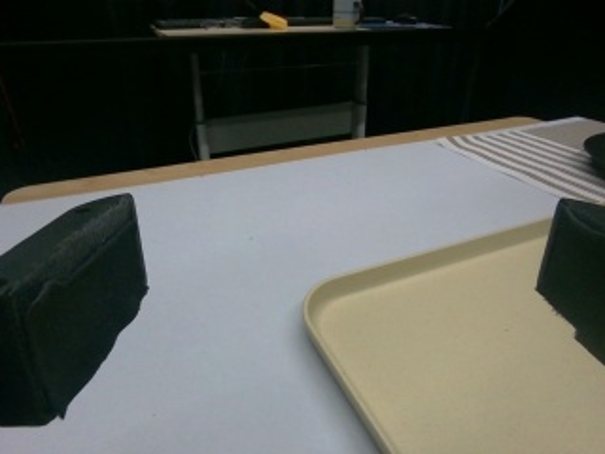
How far back from the lens is the spot at pixel [191, 331]? Answer in a sentence.
The camera is 231 millimetres from the spot at pixel [191, 331].

At what distance from the camera does the spot at pixel [208, 122] appear? Answer in a sentence.
The camera is 1705 millimetres from the spot at pixel [208, 122].

Which of the spot at pixel [280, 284] and the spot at pixel [84, 282] is at the front, depth-wise? Tell me briefly.
Looks like the spot at pixel [84, 282].

